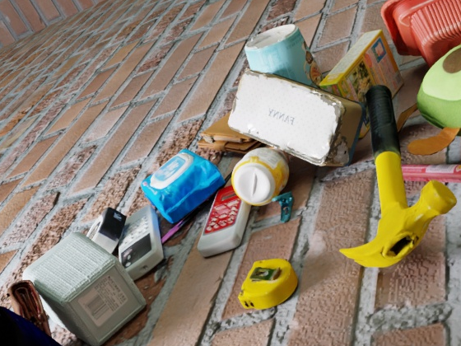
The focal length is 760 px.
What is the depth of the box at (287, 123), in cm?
94.7
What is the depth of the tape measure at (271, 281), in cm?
76.7
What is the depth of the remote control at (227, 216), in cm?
93.9
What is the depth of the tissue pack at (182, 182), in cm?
103.5
